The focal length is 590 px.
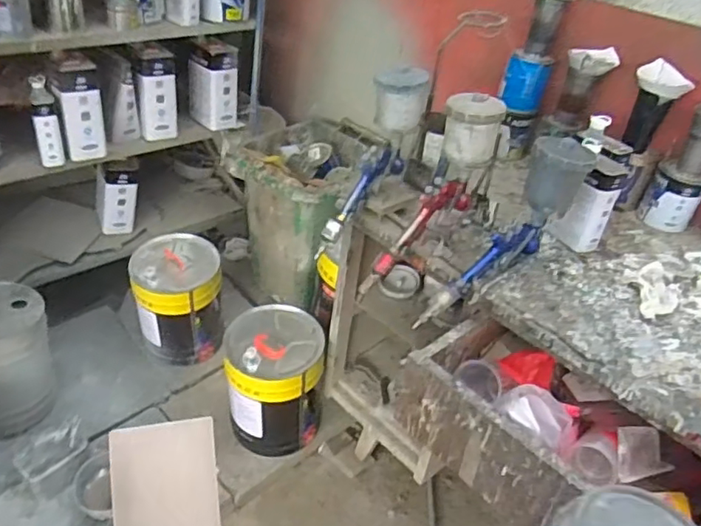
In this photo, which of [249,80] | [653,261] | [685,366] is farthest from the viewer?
[249,80]

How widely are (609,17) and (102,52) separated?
4.404 feet

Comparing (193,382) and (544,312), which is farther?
(193,382)

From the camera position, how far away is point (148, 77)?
1733mm

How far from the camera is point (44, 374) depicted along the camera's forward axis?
5.344ft

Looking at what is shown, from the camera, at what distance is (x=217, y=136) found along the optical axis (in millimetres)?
2041

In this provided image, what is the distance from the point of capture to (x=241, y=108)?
6.697 ft

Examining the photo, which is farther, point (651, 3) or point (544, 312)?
point (651, 3)

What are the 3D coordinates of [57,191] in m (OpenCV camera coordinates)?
(-0.963, -0.235, 1.899)

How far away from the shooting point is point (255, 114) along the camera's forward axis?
81.15 inches

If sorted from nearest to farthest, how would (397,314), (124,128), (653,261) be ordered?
(653,261)
(397,314)
(124,128)

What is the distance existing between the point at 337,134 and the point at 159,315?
0.842 meters

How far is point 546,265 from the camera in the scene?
1.152 metres

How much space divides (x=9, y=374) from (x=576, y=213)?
1.505m

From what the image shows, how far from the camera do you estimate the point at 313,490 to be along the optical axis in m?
1.628

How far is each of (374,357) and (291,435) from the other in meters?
0.314

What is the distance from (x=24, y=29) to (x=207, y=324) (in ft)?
3.140

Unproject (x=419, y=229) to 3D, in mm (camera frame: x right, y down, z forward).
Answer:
(130, -64, 1128)

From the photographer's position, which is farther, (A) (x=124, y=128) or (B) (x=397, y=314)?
(A) (x=124, y=128)

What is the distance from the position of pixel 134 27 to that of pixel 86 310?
934 millimetres

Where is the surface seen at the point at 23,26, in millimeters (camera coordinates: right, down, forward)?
(-822, -595, 1446)

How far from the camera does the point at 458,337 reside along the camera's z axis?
3.570 feet

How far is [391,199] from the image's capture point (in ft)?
4.135
